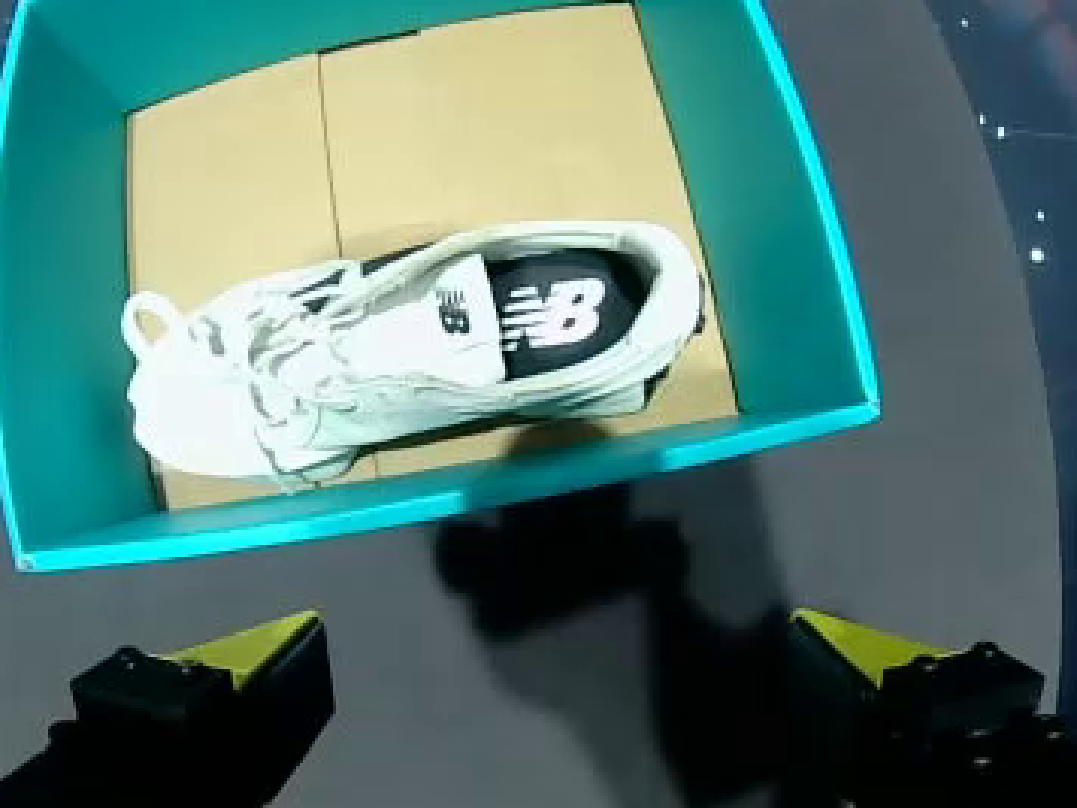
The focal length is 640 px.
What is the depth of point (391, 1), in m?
0.33
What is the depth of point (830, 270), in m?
0.24
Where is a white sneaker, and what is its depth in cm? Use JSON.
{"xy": [533, 319], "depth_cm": 30.6}
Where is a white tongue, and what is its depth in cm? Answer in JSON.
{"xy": [440, 334], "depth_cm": 25.3}
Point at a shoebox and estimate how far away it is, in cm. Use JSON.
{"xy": [379, 62], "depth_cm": 35.7}
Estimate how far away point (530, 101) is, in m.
0.37
